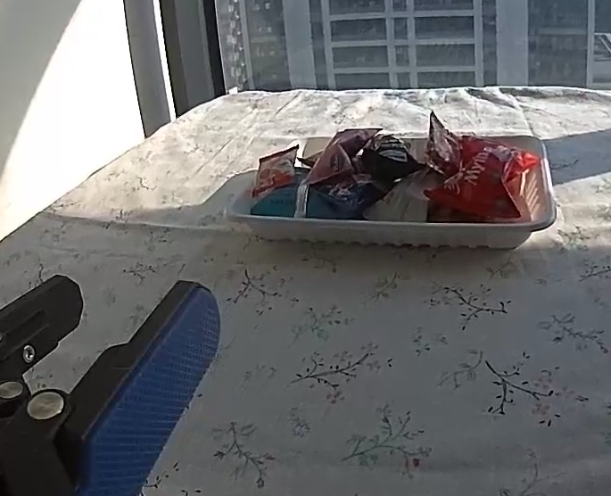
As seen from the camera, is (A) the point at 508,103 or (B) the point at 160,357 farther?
(A) the point at 508,103

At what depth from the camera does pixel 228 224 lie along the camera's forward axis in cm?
52.6

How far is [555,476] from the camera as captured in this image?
235 millimetres

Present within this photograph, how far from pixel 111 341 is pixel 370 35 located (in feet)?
2.292

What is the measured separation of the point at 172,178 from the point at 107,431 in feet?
1.928

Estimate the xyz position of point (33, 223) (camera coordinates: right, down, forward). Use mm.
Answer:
(-311, -12, 574)

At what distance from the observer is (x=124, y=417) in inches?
3.40

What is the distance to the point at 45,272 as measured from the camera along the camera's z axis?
0.478 m

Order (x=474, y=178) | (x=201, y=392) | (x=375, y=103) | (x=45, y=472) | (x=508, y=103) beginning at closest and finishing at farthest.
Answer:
(x=45, y=472) → (x=201, y=392) → (x=474, y=178) → (x=508, y=103) → (x=375, y=103)

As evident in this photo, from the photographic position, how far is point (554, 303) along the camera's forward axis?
349mm

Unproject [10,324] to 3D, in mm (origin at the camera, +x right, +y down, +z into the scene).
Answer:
(-87, 26, 145)

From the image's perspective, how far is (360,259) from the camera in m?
0.441

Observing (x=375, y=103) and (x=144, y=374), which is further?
(x=375, y=103)

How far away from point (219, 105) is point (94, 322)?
566mm

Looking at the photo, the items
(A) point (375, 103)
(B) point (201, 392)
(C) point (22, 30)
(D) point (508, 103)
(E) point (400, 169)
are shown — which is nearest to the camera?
(B) point (201, 392)

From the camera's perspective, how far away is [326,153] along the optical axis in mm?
498

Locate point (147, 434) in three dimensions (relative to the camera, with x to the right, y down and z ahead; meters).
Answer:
(-0.029, 0.034, 0.093)

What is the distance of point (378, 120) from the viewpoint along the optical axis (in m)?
0.732

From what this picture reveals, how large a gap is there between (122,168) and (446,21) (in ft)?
1.817

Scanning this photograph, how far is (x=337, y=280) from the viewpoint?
42.1cm

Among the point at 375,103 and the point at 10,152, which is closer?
the point at 10,152

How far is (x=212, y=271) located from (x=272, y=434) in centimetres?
18.8

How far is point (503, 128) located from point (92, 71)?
2.025 ft
